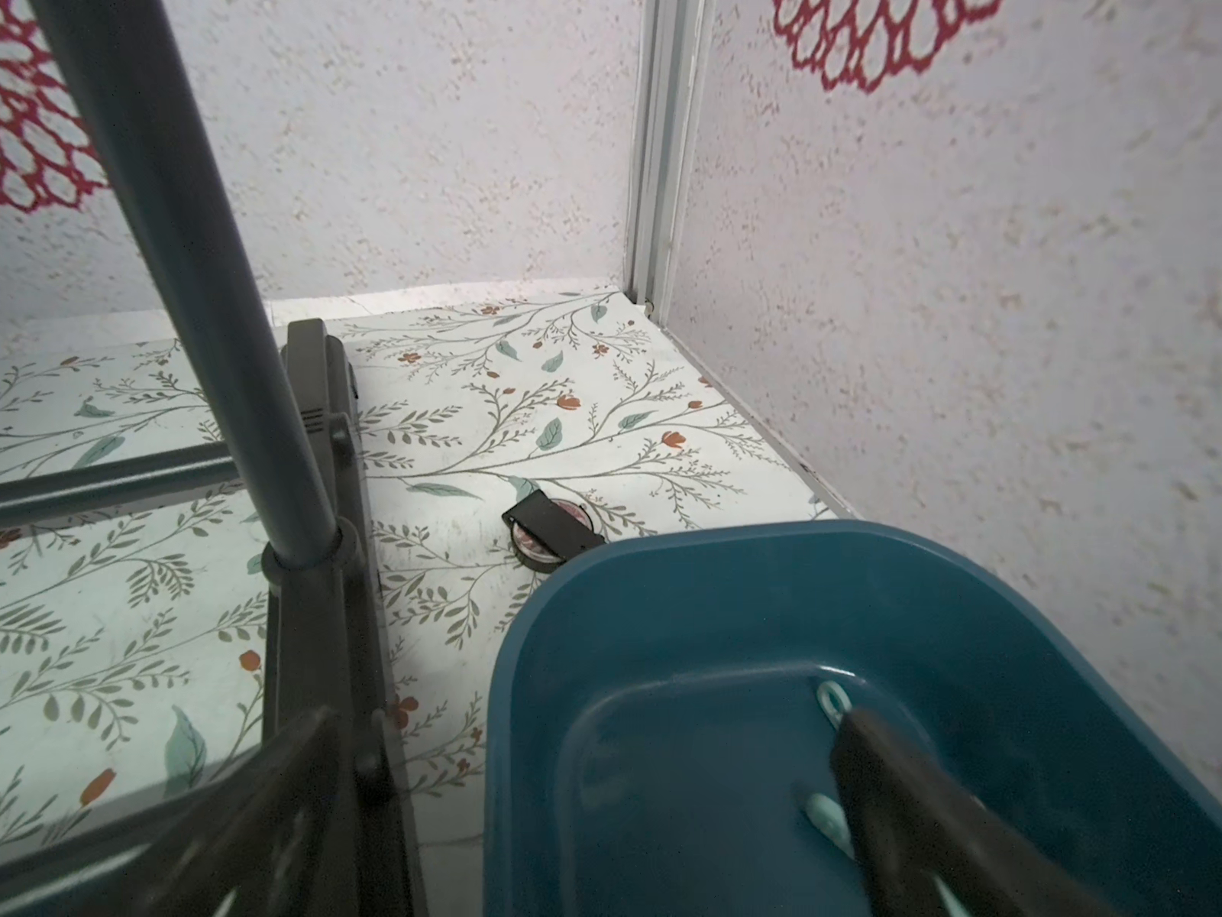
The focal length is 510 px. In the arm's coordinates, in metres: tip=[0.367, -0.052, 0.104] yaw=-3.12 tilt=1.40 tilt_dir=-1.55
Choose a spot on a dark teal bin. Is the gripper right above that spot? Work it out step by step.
Dark teal bin: at (657, 571)
Spot straight below the gripper: (588, 900)
Offset right in the picture ≈ 0.020 m
Offset up in the picture ≈ 0.069 m
Picture right, in the arm's axes = (cos(yaw), sin(yaw)) = (cos(-3.12), sin(-3.12)) = (-1.000, -0.022)
Picture up, in the arm's axes = (-sin(yaw), cos(yaw)) = (0.022, -1.000)
Move = offset right · picture right + offset up · picture up = 0.020 · (-1.000, -0.022) + 0.069 · (0.022, -1.000) = (-0.018, -0.069) m
Target = tip + move = (0.367, -0.052) + (-0.018, -0.069) = (0.349, -0.121) m
Length of the move = √((-0.018)² + (-0.069)²) = 0.071 m
Lined up (within 0.02 m)? 0.071 ≥ 0.02, so no
